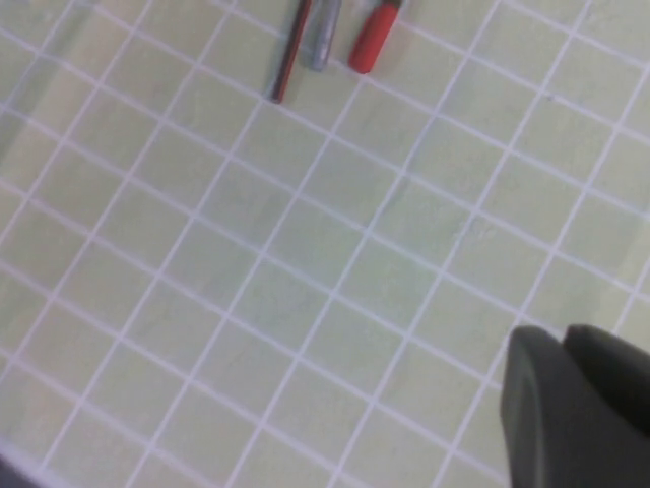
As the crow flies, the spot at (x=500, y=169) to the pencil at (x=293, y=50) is 141 mm.
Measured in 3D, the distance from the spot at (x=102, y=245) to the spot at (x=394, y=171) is 177 mm.
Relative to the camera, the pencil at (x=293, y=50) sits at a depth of 370 mm.
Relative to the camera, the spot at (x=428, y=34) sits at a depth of 370 mm.
